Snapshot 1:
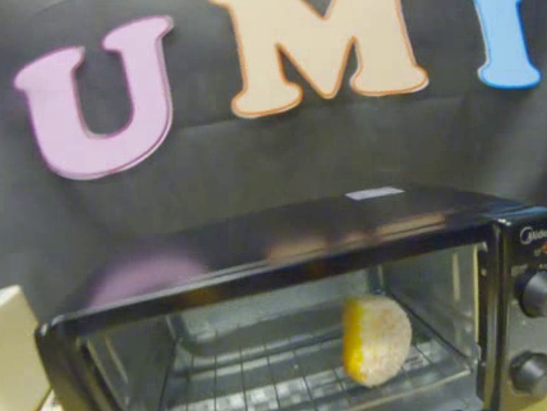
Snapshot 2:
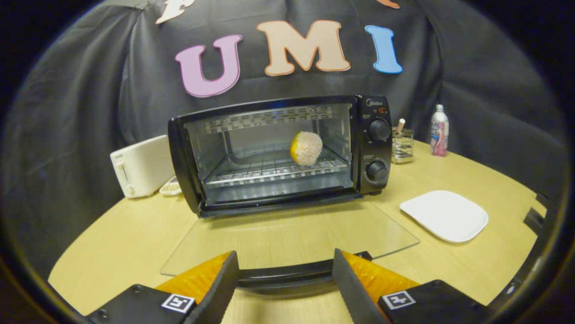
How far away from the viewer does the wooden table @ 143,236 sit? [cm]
roughly 26.9 cm

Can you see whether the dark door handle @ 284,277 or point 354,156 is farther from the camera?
point 354,156

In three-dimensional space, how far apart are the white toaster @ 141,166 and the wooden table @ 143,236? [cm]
roughly 25.5 cm

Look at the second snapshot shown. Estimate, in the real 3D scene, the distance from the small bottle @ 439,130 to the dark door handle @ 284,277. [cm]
roughly 65.4 cm

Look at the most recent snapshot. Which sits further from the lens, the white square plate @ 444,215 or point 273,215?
point 273,215

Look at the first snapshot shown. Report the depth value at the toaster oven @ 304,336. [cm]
roughly 37.7 cm

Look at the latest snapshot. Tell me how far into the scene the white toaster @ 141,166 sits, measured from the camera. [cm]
roughly 43.0 cm

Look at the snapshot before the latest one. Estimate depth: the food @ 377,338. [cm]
roughly 24.7 cm

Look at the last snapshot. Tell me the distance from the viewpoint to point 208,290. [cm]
roughly 7.5 cm

